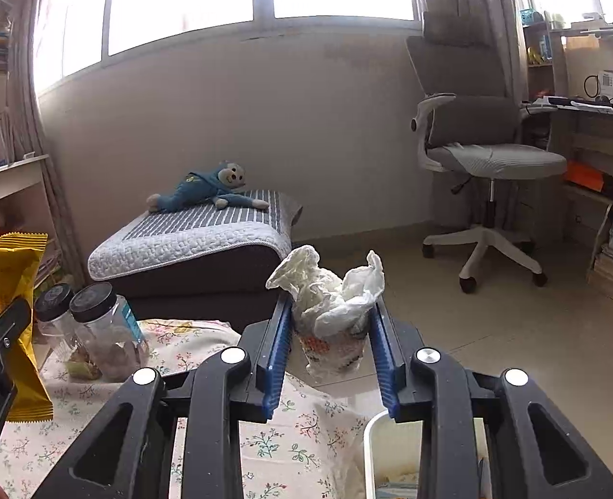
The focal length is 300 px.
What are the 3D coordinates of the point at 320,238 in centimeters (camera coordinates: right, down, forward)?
(6.4, -5.2, 137.1)

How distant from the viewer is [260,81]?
1070 mm

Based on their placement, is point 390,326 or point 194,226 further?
point 194,226

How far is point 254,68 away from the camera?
3.423 feet

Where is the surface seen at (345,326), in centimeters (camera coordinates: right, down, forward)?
(1.4, 2.8, 10.6)

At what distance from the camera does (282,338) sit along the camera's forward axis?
97 millimetres

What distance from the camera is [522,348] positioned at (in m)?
0.650

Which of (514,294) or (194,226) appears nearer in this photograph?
(194,226)

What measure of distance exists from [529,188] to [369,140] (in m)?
0.806

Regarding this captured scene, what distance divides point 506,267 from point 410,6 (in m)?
1.298

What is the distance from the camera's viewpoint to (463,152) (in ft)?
2.760

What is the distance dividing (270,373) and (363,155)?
1.274 metres

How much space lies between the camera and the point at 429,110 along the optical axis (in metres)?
0.933

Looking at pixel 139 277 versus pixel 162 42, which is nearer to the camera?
pixel 139 277

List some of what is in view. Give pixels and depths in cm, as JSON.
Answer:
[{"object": "padded ottoman", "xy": [197, 245], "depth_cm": 66.4}, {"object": "crumpled white plastic bag", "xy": [331, 298], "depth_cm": 10.9}, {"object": "blue plush toy", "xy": [216, 190], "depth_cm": 94.5}, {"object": "white trash bin", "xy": [372, 467], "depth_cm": 26.8}, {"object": "office chair", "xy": [480, 173], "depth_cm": 77.1}]

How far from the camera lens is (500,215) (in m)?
1.163

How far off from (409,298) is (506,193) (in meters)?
0.713

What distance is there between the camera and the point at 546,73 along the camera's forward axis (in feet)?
3.182
